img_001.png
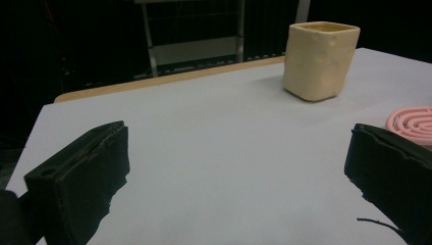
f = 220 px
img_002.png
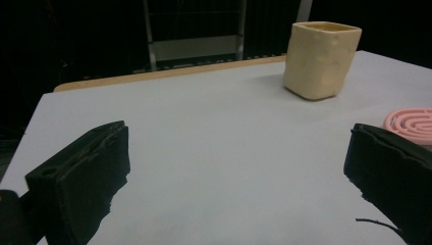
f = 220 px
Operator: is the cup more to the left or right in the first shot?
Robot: right
